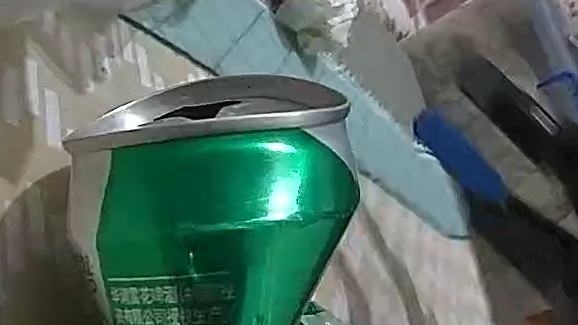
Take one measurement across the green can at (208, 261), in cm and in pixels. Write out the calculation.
Actual size ≈ 4.2 cm
Endpoints: (100, 306), (357, 201)
Apparent size = √((357 − 100)² + (306 − 201)²) = 278 px
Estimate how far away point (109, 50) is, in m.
0.180
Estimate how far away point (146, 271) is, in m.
0.086
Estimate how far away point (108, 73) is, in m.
0.174
